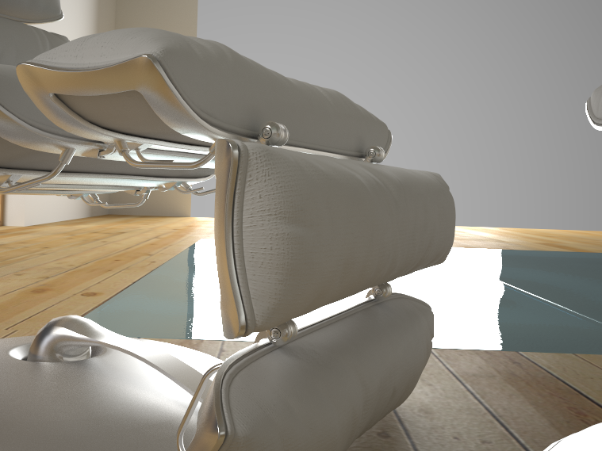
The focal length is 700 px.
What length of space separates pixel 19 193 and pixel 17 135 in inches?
13.5

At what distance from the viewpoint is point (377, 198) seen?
56 centimetres

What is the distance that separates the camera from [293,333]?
0.57 meters

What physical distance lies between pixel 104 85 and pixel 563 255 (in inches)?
130

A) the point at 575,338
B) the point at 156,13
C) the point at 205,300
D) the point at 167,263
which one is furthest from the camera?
the point at 156,13

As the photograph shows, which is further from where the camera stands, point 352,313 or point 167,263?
point 167,263

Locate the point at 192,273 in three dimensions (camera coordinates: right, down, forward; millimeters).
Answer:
(-337, 149, 2176)

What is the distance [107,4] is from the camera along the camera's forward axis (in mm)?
5837

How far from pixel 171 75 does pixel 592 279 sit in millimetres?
2294

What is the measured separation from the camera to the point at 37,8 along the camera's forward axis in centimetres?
112

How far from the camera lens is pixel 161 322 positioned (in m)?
1.39

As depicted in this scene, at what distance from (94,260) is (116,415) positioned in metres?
1.85

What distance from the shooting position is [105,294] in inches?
67.2

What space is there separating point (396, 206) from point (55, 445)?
0.37m

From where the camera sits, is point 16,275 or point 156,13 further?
point 156,13

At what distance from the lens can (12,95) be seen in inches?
21.6

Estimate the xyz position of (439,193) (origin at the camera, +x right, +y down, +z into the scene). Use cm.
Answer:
(15, -4, 79)

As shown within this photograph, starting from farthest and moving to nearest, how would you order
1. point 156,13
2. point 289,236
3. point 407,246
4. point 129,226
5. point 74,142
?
point 156,13 > point 129,226 > point 407,246 > point 74,142 > point 289,236

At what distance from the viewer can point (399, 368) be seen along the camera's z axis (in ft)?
2.45

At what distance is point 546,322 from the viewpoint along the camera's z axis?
1569 mm

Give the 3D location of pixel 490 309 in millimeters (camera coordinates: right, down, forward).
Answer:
(452, 199, 1722)

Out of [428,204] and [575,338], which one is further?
[575,338]

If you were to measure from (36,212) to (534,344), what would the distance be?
3.65 m
